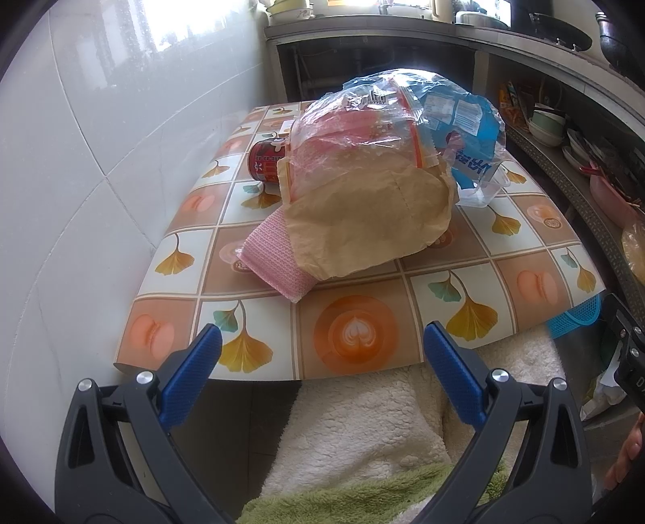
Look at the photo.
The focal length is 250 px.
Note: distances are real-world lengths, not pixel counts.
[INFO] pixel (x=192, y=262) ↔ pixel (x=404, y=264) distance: 23.3 cm
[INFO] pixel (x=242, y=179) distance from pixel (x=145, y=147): 17.7 cm
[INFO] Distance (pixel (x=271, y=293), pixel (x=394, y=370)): 12.9 cm
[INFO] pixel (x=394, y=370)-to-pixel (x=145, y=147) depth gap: 10.3 cm
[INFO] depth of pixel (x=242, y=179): 36.6 cm
